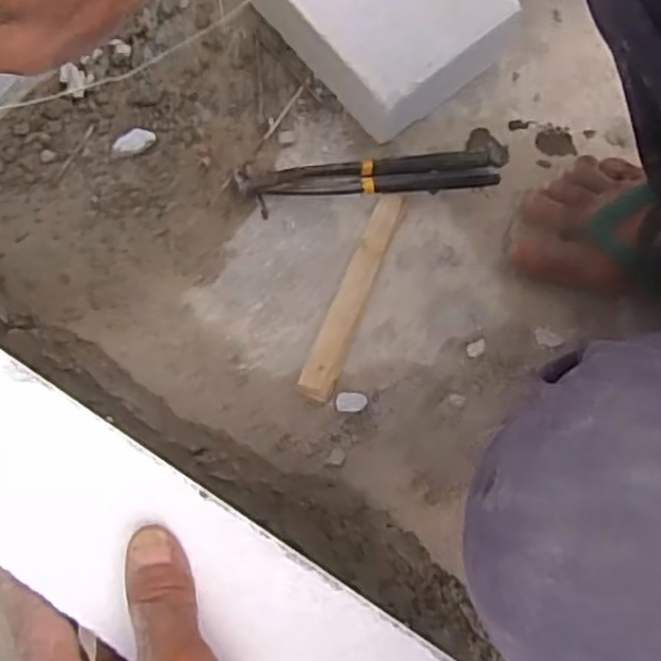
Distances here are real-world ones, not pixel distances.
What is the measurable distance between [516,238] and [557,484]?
439 millimetres

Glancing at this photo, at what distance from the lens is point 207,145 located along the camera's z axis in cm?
61.7

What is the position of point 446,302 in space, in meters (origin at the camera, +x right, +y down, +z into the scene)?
(0.093, -0.023, 0.595)

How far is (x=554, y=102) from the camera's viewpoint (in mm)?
663

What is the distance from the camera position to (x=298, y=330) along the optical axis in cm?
58.4

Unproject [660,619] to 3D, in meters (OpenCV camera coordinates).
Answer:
(0.077, 0.068, 0.177)

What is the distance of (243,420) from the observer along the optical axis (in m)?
0.563

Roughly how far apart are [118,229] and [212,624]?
0.385 metres

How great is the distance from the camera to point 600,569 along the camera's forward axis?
0.605ft

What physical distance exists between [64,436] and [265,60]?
0.446 m

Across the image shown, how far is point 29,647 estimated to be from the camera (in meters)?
0.296

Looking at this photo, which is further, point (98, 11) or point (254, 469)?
point (254, 469)

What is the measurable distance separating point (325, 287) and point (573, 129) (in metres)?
0.270

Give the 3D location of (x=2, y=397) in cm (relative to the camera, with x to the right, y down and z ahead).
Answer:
(-15.3, 3.1, 33.2)

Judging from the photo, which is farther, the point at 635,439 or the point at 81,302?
the point at 81,302

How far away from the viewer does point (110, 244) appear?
60.4 centimetres

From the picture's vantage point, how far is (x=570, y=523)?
190 millimetres

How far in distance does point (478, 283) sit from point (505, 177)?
107 millimetres

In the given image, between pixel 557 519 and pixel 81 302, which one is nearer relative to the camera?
pixel 557 519

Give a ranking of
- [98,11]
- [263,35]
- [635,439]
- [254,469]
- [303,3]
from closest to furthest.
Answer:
[635,439]
[98,11]
[254,469]
[303,3]
[263,35]

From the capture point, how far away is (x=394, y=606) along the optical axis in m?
0.503

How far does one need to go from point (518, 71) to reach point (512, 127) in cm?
6.1

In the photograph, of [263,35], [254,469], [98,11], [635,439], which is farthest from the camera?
[263,35]
